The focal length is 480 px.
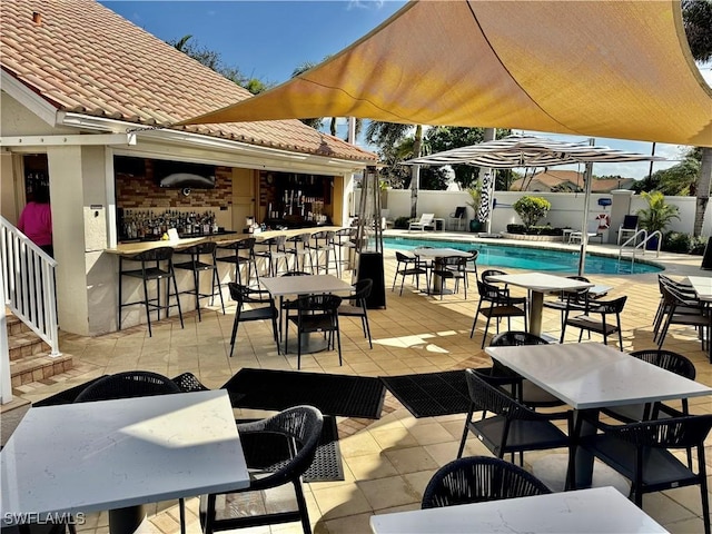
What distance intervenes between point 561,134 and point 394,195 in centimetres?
2093

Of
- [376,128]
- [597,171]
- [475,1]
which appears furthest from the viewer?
[597,171]

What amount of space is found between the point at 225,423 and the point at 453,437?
219cm

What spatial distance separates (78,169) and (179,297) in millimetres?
2398

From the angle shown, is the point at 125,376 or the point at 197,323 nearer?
the point at 125,376

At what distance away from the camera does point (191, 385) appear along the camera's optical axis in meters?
3.29

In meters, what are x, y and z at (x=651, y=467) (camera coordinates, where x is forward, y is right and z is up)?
(2.64, 1.63, -1.11)

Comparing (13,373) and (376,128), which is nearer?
(13,373)

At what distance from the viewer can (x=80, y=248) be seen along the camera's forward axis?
19.6 ft

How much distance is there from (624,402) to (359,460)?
178 centimetres

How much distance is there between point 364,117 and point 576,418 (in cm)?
347

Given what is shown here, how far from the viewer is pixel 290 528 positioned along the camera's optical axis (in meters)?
2.72

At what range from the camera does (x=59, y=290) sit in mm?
6180

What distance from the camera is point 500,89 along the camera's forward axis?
12.2ft

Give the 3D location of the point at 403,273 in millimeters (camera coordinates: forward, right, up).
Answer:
(8828, 869, -112)

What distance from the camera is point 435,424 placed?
4047mm

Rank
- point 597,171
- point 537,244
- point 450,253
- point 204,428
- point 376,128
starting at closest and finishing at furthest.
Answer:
point 204,428
point 450,253
point 537,244
point 376,128
point 597,171

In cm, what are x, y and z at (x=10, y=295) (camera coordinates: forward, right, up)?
(493, -354, -29)

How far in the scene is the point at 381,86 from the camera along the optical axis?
3.75 metres

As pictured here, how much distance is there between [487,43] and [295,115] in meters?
1.93

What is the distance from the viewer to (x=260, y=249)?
917 cm

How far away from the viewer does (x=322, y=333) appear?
6.66 metres

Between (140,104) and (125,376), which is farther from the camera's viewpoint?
(140,104)
